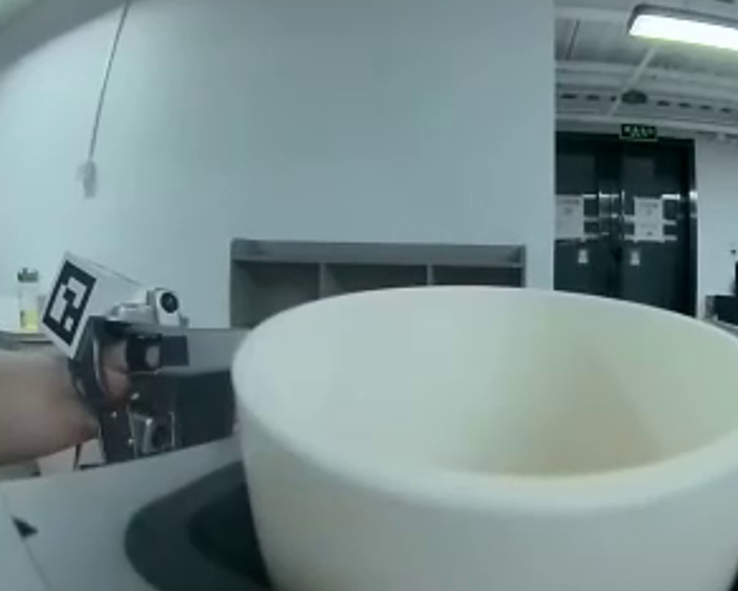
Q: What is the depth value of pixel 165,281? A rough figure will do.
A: 1.5 m.
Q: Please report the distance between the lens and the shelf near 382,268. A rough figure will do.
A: 1.1 m.
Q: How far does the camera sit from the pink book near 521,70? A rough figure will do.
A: Pink book not visible.
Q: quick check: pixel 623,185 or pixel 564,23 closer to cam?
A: Pixel 564,23.
